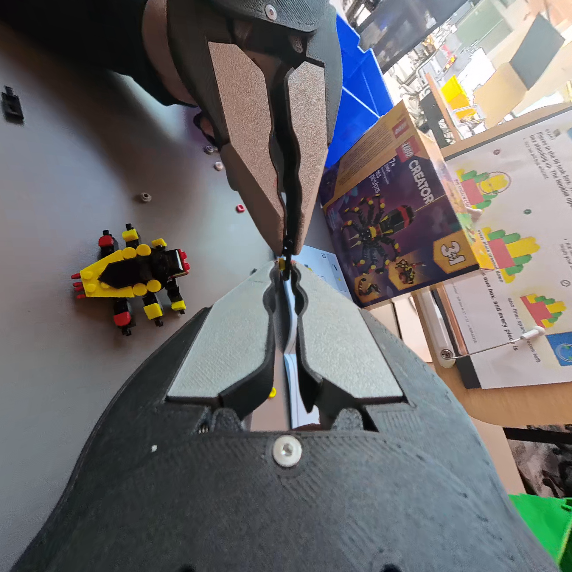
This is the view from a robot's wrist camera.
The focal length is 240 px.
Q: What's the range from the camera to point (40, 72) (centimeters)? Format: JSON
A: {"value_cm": 18.4}
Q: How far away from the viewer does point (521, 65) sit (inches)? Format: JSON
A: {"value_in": 55.6}
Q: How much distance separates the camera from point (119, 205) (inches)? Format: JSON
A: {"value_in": 7.3}
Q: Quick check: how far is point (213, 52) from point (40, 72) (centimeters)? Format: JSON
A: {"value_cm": 18.3}
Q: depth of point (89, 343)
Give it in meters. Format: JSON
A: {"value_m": 0.146}
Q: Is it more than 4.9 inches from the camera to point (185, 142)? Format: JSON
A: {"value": true}
